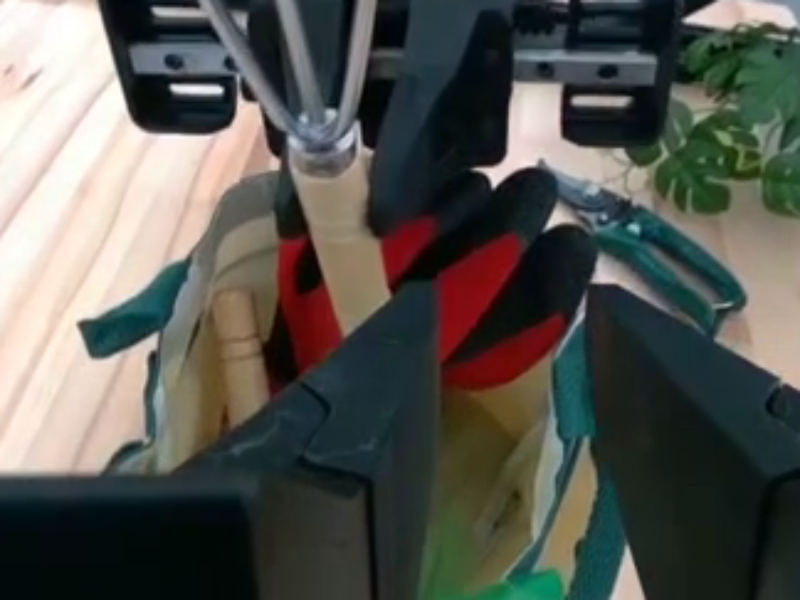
right shift needed to reach the pale wooden handle at (334, 196)? Answer yes or no.
No
What distance separates the pale wooden handle at (334, 196) from the camera in inches? Tell me briefly.
Approximately 7.7 inches.
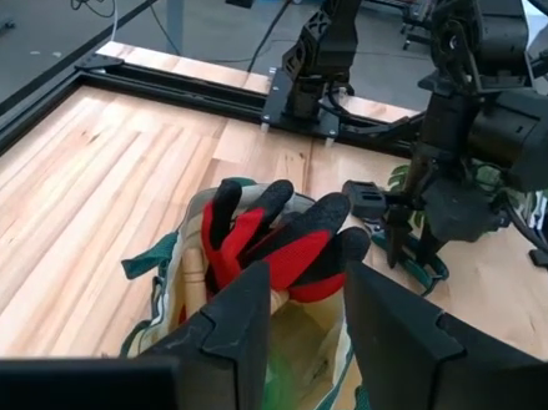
right shift needed to reach the wooden handle at (192, 254)? Answer yes or no.
No
What distance separates the wooden handle at (192, 254) from the camera in inches? Tell me briefly.
Approximately 10.0 inches.
